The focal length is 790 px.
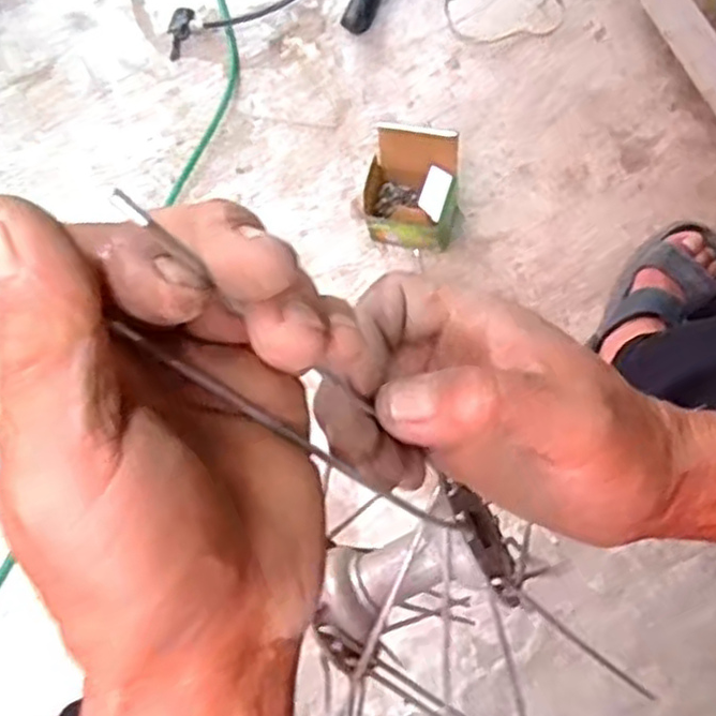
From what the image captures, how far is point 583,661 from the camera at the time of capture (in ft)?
2.43

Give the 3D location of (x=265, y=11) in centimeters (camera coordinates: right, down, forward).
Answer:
(-11.8, -44.2, 97.7)

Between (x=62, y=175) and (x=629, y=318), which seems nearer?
(x=629, y=318)

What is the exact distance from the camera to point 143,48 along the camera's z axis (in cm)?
98.7

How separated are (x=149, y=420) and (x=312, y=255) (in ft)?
2.25

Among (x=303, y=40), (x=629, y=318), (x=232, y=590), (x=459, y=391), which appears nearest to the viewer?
(x=232, y=590)

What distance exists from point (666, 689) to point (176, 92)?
2.768 feet

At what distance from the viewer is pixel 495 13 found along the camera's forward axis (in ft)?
3.05

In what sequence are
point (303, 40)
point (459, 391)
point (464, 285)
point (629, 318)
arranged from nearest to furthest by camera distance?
point (459, 391), point (629, 318), point (464, 285), point (303, 40)

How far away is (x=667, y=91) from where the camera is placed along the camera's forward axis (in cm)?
88.0

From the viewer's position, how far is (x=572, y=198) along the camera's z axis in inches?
33.48

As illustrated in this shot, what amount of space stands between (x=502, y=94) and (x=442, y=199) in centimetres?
20.0

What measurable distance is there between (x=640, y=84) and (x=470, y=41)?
206 millimetres

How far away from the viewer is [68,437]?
0.17 metres

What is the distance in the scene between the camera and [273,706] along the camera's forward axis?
214mm

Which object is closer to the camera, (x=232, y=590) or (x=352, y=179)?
(x=232, y=590)

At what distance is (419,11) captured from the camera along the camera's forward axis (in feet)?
3.09

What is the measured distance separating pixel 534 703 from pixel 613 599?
0.12 m

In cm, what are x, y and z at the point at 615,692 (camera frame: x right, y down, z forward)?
(23.4, 30.3, 73.2)

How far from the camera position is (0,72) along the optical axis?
1012mm

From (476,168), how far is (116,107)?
45.9cm

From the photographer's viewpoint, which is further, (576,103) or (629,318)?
(576,103)

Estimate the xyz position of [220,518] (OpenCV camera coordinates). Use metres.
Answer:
(-0.033, 0.038, 0.193)
